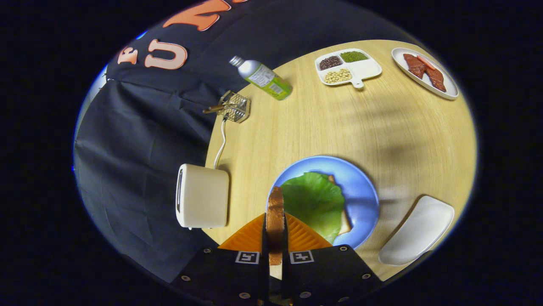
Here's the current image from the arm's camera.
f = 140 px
Prompt: Which of the spot at pixel (376, 202) and the crinkled green leaf is the camera farther from? It may not be in the frame, in which case answer unknown.
Response: crinkled green leaf

Prompt: Less than 60 cm between the lens and the cream toaster? Reply YES or NO. It may not be in the frame, in which case answer unknown.
Response: YES

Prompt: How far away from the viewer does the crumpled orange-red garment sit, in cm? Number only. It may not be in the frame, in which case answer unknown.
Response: unknown

Prompt: Using depth, how far is the round blue plate at (365, 191) from the spot at pixel (182, 107), in cm? Number only. It may not be in the frame, in which case answer unknown.
Response: 116.8

